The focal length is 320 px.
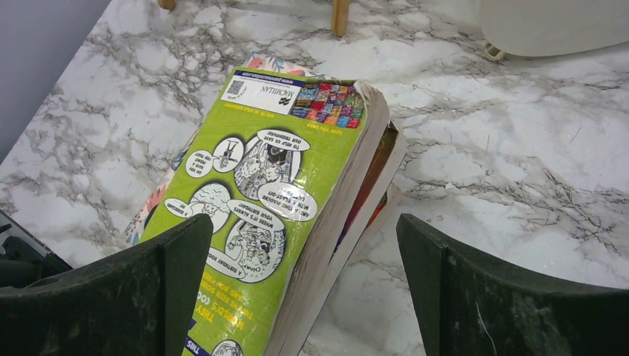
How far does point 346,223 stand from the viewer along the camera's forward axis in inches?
8.83

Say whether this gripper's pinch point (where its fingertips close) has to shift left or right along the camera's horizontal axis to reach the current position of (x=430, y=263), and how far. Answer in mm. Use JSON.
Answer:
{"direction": "right", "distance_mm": 45}

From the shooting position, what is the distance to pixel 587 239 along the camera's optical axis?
0.301 meters

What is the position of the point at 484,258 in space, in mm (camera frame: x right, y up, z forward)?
(48, -22, 92)

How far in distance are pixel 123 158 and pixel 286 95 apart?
0.402 metres

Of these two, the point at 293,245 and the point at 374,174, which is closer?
the point at 293,245

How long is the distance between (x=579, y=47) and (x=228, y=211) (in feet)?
1.309

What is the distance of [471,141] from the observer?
36.0 cm

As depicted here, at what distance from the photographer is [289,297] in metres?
0.175

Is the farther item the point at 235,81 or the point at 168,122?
the point at 168,122

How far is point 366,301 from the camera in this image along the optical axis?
0.340 meters

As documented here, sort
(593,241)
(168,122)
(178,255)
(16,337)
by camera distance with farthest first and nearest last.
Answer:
(168,122) > (593,241) > (178,255) > (16,337)

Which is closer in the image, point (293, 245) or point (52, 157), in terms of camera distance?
point (293, 245)

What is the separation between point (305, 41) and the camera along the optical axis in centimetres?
47.1

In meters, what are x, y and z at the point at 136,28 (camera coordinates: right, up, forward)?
(-0.338, 0.285, 0.597)

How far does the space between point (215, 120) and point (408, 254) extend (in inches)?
6.89

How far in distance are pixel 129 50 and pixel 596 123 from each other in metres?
0.706

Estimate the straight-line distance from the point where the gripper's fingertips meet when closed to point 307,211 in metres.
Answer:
0.036

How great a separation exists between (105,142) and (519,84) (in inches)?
23.84

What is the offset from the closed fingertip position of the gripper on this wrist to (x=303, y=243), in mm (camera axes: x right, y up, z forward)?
(0, -17, 30)

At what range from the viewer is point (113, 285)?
0.076 metres

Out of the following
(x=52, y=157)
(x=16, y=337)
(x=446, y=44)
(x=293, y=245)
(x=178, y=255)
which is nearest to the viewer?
(x=16, y=337)

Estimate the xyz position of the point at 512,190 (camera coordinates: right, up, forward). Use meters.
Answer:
(0.204, -0.010, 0.332)

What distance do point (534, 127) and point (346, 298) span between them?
0.275 metres

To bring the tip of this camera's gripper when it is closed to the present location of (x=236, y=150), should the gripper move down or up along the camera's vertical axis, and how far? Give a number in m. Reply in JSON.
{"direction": "up", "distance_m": 0.039}

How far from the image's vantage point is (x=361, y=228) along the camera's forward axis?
258 millimetres

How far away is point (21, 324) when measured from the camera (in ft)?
0.173
